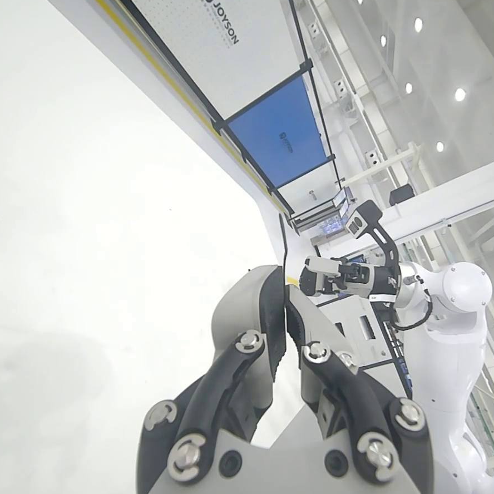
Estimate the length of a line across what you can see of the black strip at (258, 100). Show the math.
Physical size ≈ 90.6 cm
Opposite edges: (224, 126), (311, 62)
Size in the image = √((311 - 224)² + (126 - 62)²) = 108 px
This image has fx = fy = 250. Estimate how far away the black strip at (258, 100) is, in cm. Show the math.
Distance = focal length × physical size / size in the image = 250 × 90.6 / 108 = 209.7 cm
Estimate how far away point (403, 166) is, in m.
4.554
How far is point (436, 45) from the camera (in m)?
3.216
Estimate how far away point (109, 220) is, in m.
0.260
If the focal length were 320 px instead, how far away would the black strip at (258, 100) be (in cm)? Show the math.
Distance = focal length × physical size / size in the image = 320 × 90.6 / 108 = 268.4 cm
